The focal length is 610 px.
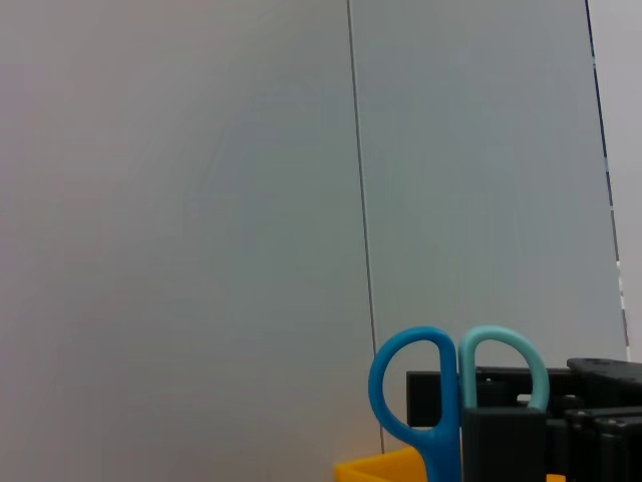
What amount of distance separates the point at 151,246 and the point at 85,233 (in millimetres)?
42

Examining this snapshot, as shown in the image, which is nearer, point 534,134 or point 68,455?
point 68,455

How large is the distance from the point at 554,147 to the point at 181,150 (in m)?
0.46

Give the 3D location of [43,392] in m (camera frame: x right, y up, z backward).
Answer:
(-0.153, -0.084, -0.348)

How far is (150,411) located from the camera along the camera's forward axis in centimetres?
38.2

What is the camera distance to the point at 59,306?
359 mm

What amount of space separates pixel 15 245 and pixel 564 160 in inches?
23.13

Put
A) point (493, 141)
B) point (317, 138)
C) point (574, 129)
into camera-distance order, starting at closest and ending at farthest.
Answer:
point (317, 138)
point (493, 141)
point (574, 129)

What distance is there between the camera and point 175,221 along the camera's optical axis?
0.41 metres

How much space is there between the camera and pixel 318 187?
48.6 centimetres

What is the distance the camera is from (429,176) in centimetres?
56.5

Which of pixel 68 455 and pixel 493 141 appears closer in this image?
pixel 68 455

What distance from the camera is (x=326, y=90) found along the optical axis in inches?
19.86

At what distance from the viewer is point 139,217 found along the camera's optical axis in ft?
1.29

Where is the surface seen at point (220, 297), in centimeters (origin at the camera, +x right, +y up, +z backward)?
(-6.5, -3.8, -42.1)

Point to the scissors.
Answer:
(456, 391)

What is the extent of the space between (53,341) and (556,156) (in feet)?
1.86

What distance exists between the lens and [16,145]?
0.36 m
